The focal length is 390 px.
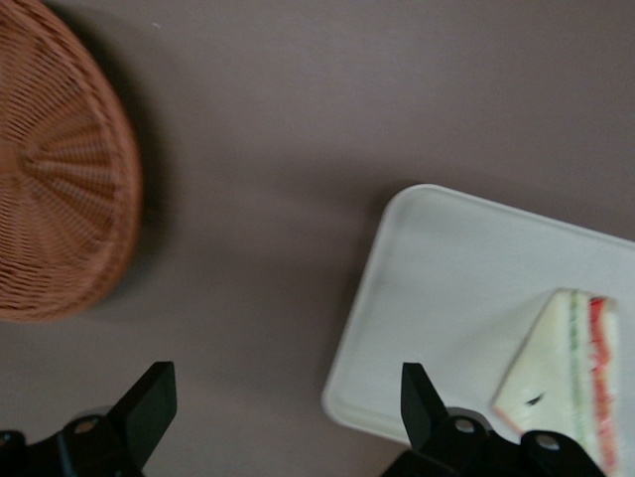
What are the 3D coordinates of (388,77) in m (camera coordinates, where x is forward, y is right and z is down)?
(0.306, 0.054, -0.133)

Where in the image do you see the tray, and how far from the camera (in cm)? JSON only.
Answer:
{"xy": [446, 288], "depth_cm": 35.6}

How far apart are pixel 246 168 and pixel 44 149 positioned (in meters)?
0.183

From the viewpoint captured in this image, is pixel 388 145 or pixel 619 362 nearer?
pixel 388 145

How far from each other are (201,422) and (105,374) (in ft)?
0.406

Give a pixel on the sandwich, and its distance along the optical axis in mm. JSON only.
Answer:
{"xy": [566, 368], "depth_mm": 368}

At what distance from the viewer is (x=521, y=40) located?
0.288 meters

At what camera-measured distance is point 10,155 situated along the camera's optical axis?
0.346 metres

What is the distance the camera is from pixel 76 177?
34.6 centimetres

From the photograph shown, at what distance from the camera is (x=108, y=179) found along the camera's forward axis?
341mm

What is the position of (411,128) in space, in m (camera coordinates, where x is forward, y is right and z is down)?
(0.317, 0.075, -0.095)

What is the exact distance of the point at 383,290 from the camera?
0.363 m

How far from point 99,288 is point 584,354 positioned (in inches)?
17.66

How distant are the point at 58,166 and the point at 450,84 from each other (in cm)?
34.8

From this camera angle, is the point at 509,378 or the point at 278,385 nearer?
the point at 509,378

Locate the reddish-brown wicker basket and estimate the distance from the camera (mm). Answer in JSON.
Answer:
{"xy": [61, 188], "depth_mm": 353}

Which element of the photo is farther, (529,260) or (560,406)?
(560,406)

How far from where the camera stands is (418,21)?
292mm

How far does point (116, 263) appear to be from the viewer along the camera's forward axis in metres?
0.322

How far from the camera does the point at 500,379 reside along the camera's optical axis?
14.97 inches
